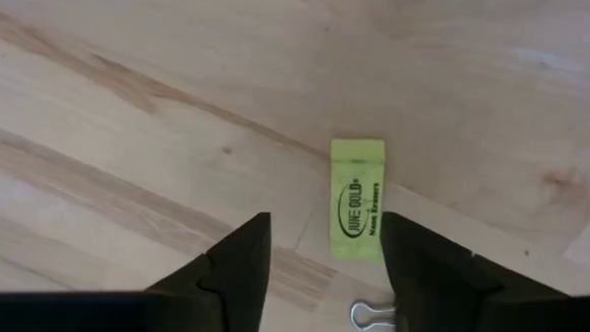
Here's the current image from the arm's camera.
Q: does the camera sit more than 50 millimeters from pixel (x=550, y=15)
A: yes
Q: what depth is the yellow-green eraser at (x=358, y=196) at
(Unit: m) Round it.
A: 0.13 meters
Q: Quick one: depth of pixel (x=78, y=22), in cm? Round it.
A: 12 centimeters
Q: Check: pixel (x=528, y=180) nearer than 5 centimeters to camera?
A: no
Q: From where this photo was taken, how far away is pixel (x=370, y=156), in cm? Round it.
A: 12 centimeters
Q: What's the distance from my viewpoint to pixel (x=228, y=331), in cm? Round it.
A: 6 centimeters
